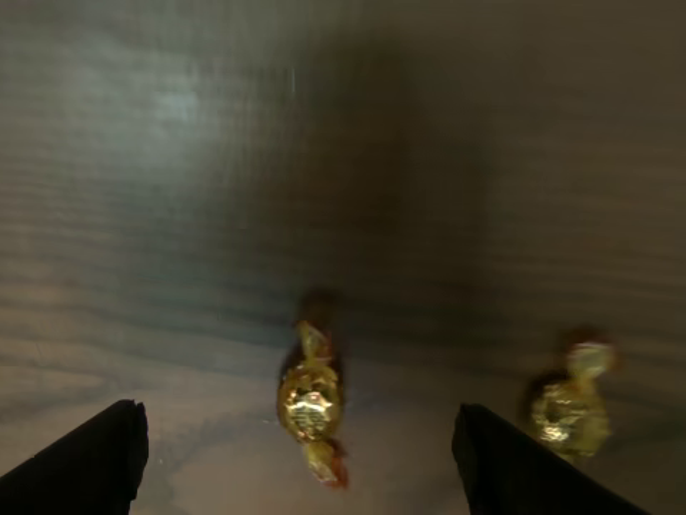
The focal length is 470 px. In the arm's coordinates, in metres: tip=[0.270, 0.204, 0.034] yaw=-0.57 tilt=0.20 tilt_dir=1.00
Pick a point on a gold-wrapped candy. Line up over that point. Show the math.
Gold-wrapped candy: at (309, 396)
Spot straight below the gripper: (309, 321)
Gap right in the picture ≈ 0.001 m
Gap up in the picture ≈ -0.020 m
Picture right, in the arm's axes = (cos(yaw), sin(yaw)) = (cos(-0.57), sin(-0.57)) = (0.842, -0.540)
Picture up, in the arm's axes = (-sin(yaw), cos(yaw)) = (0.540, 0.842)
Move = gap right × picture right + gap up × picture up = 0.001 × (0.842, -0.540) + (-0.020) × (0.540, 0.842) = (-0.010, -0.017) m
New position = tip + move = (0.270, 0.204) + (-0.010, -0.017) = (0.260, 0.187) m
Length of the move = √((-0.010)² + (-0.017)²) = 0.01972 m
Lined up before the move (within 0.02 m)? 0.01972 < 0.02, so yes
